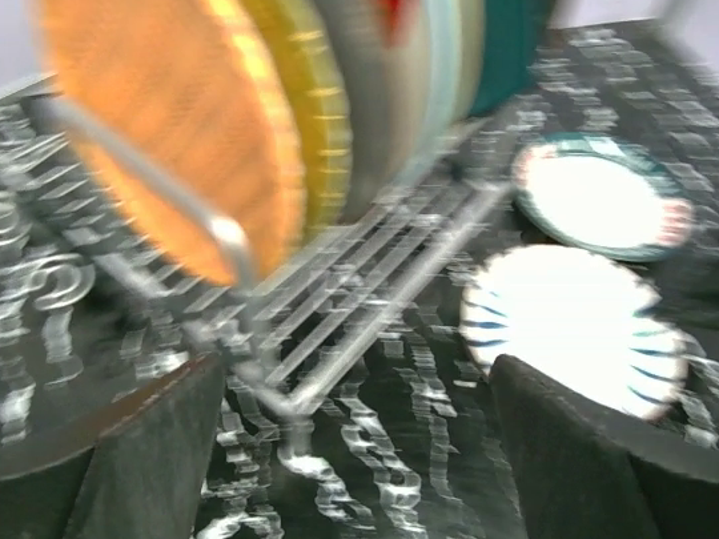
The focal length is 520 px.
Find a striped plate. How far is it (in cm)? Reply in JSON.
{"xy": [566, 310], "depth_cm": 51.7}
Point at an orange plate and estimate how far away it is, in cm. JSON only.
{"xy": [160, 52], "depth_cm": 21.6}
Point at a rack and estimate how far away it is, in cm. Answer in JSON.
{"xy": [370, 265], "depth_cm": 52.7}
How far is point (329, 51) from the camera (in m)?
0.199
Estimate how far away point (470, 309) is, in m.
0.506
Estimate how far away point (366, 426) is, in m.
0.437
